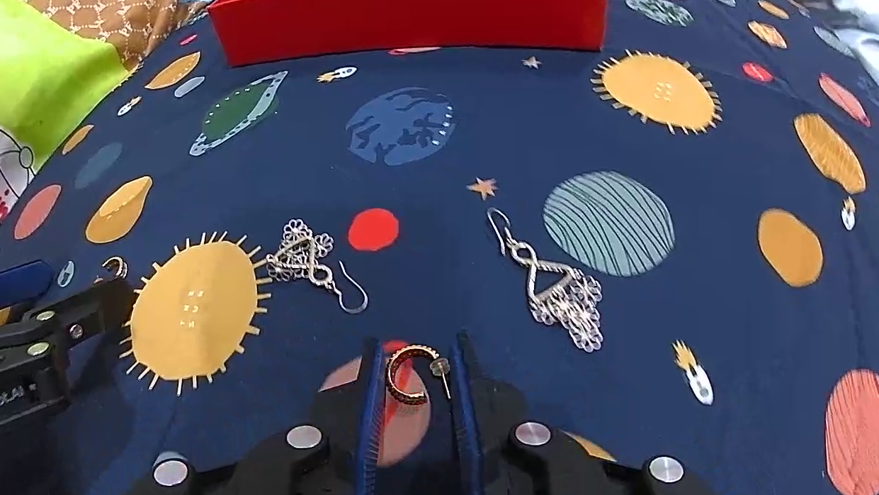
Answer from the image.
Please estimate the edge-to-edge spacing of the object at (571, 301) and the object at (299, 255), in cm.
4.8 centimeters

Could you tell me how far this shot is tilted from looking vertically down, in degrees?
36 deg

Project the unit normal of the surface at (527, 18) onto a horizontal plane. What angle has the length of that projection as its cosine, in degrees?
1 deg

